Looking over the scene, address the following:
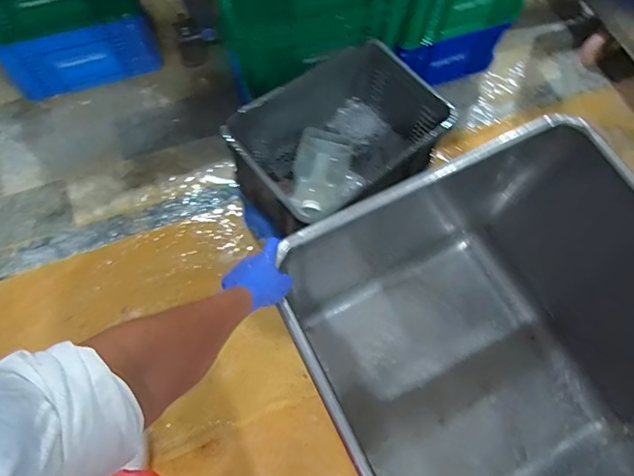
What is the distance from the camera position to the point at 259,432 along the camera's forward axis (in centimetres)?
121.7

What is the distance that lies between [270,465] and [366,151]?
94.2 cm

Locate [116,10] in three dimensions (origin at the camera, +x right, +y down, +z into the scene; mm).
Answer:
(-698, -796, 1506)

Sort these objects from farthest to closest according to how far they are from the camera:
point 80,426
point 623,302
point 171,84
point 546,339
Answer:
point 171,84 → point 546,339 → point 623,302 → point 80,426

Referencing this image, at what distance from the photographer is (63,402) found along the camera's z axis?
0.261m

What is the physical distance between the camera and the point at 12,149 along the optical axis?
1.552 metres

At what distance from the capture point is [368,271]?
3.827 feet

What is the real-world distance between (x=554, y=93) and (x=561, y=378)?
1219mm

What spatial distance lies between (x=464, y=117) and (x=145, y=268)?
1.311 metres

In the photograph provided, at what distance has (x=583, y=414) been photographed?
1057mm

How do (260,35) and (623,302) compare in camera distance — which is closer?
(623,302)

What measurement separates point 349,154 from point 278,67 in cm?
33.0

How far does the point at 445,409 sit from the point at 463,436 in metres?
0.077

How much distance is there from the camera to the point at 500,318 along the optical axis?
1141 mm

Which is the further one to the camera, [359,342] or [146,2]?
[146,2]

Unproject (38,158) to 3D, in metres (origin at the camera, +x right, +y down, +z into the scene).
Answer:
(-0.986, -0.281, 1.543)

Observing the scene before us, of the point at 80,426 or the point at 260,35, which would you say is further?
the point at 260,35

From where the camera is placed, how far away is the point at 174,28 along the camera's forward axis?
5.249ft

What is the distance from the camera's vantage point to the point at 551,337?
42.79 inches

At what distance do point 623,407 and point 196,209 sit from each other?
133.8cm

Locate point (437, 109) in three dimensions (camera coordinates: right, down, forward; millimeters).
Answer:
(357, -382, 1238)

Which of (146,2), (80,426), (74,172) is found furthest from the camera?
(146,2)

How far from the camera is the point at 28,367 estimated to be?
276 mm
